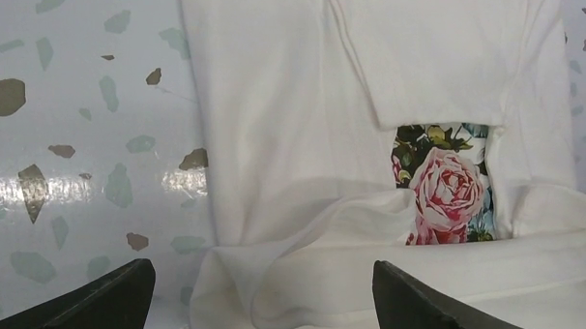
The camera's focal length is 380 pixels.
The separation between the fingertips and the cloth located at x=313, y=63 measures 5.3 in.
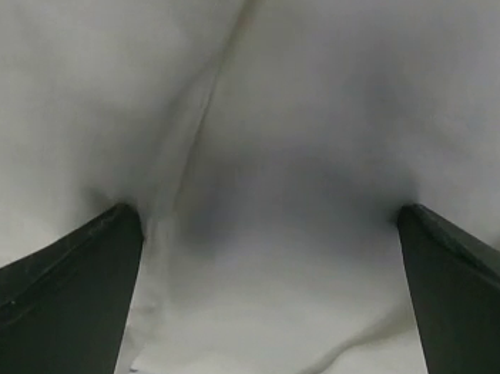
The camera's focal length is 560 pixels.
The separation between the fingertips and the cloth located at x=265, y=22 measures 2.2 in.
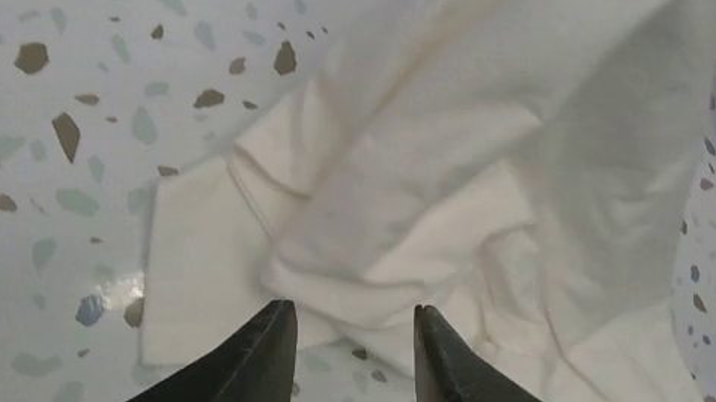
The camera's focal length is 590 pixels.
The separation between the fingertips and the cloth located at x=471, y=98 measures 5.5 in.
